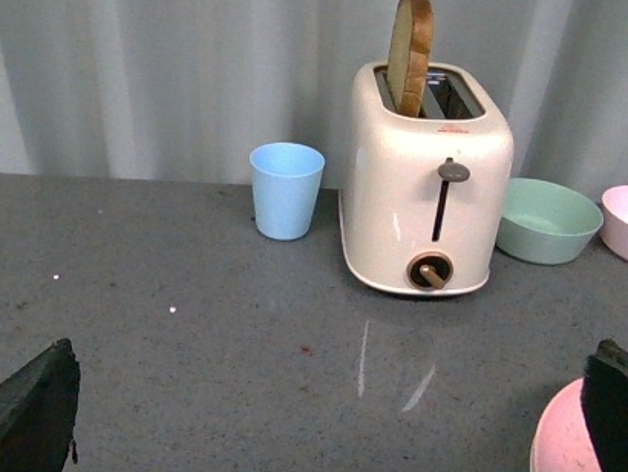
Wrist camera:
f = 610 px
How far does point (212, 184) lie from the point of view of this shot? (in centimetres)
75.9

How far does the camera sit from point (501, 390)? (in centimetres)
48.5

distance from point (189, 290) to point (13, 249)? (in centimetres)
19.9

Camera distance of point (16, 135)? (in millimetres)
717

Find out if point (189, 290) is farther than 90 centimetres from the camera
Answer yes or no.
No

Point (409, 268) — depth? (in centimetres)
54.2

